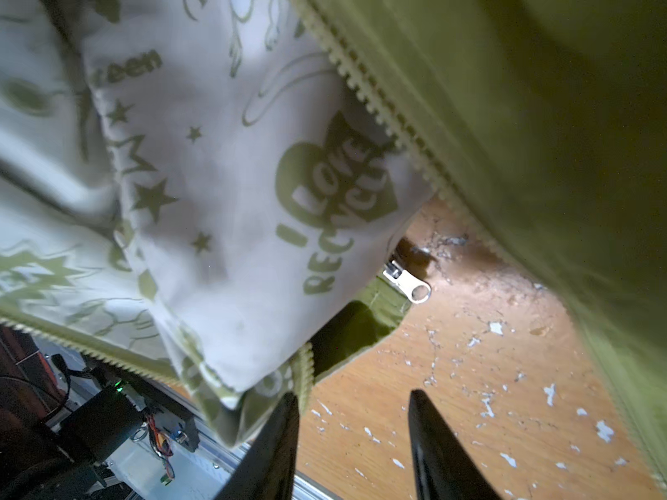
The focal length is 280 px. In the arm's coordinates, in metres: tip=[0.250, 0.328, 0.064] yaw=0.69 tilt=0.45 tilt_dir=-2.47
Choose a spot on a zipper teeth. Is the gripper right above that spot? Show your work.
Zipper teeth: at (29, 330)
Spot straight below the gripper: (387, 324)
Gap right in the picture ≈ -0.122 m
Gap up in the picture ≈ 0.011 m (as if seen from straight overhead; perspective puts the point's pixel below the landing spot)
Picture right, in the arm's axes = (cos(yaw), sin(yaw)) = (cos(0.69), sin(0.69)) = (0.771, 0.637)
Picture up, in the arm's axes = (-sin(yaw), cos(yaw)) = (-0.637, 0.771)
Move = gap right × picture right + gap up × picture up = -0.122 × (0.771, 0.637) + 0.011 × (-0.637, 0.771) = (-0.101, -0.069) m
Goal = tip + move = (0.250, 0.328) + (-0.101, -0.069) = (0.149, 0.259) m
Distance to move = √((-0.101)² + (-0.069)²) = 0.122 m
Lined up (within 0.02 m)? 0.122 ≥ 0.02, so no
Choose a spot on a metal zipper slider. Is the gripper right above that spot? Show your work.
Metal zipper slider: at (415, 288)
Spot straight below the gripper: (387, 324)
Gap right in the picture ≈ 0.009 m
Gap up in the picture ≈ 0.014 m
Picture right, in the arm's axes = (cos(yaw), sin(yaw)) = (cos(0.69), sin(0.69)) = (0.771, 0.637)
Picture up, in the arm's axes = (-sin(yaw), cos(yaw)) = (-0.637, 0.771)
Move = gap right × picture right + gap up × picture up = 0.009 × (0.771, 0.637) + 0.014 × (-0.637, 0.771) = (-0.002, 0.017) m
Goal = tip + move = (0.250, 0.328) + (-0.002, 0.017) = (0.248, 0.345) m
Distance to move = √((-0.002)² + 0.017²) = 0.017 m
Lined up (within 0.02 m)? 0.017 < 0.02, so yes
